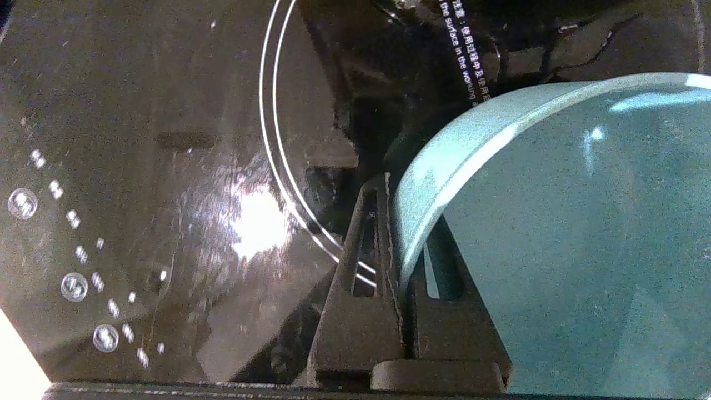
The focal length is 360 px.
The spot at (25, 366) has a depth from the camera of 22 cm.
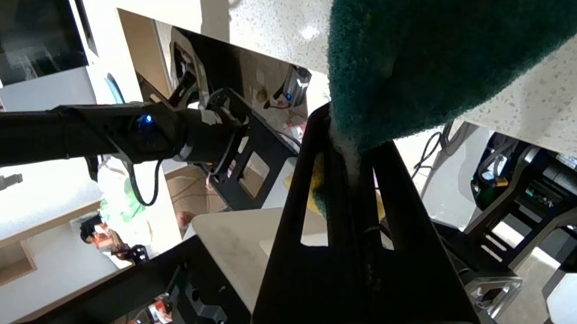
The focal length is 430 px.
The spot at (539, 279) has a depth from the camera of 109 cm.
